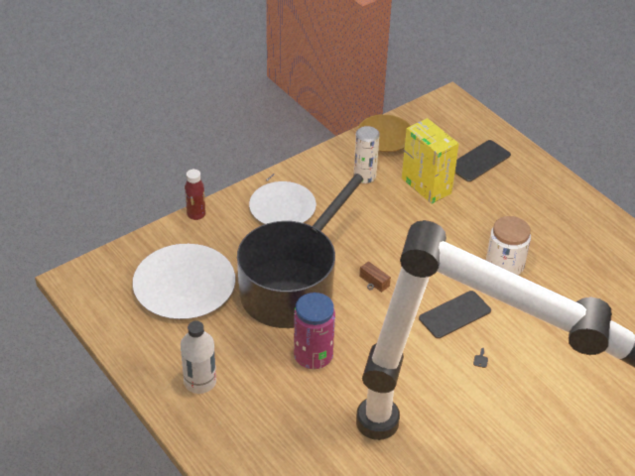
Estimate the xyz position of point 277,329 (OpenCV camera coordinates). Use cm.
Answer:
(-8.2, 18.6, 230.6)

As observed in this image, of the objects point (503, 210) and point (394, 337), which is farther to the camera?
point (503, 210)

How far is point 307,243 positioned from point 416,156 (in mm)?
347

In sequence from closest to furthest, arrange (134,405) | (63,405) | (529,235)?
1. (134,405)
2. (529,235)
3. (63,405)

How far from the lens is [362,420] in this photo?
6.919 feet

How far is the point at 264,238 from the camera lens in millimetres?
2380

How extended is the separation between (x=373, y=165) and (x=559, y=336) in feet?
1.92

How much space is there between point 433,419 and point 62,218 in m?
2.05

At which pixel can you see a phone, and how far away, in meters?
(454, 314), 2.334 meters

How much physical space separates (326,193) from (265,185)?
0.465 ft

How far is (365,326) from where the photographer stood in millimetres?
2317

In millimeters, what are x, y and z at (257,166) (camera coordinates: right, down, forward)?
(-215, -257, 4058)

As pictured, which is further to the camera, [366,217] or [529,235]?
[366,217]

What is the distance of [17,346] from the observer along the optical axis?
11.318 ft

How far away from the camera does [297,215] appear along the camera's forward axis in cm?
253.8

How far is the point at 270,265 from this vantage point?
242.8cm

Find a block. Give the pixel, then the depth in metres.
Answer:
(375, 276), 2.375 metres

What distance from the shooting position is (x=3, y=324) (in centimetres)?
351.0

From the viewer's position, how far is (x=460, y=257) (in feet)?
5.82
